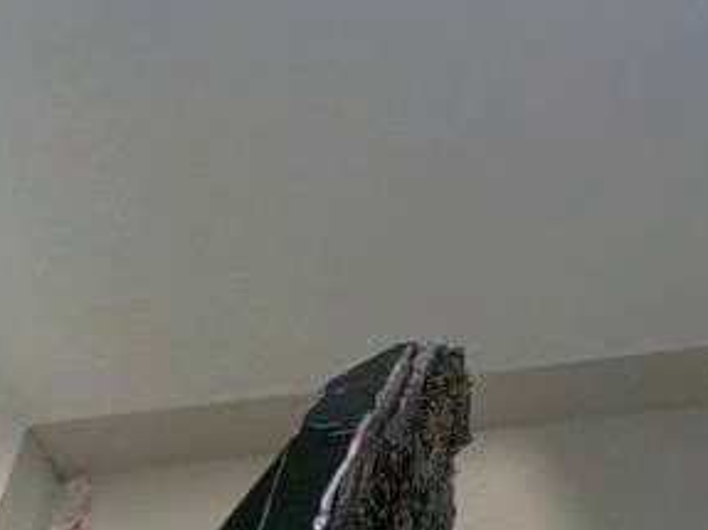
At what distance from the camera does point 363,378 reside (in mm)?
101

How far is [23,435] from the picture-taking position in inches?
42.14

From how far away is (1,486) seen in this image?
1.030m

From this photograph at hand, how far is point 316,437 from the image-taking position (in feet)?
0.297

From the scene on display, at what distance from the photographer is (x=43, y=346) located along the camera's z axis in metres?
1.004

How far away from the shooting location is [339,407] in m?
0.096
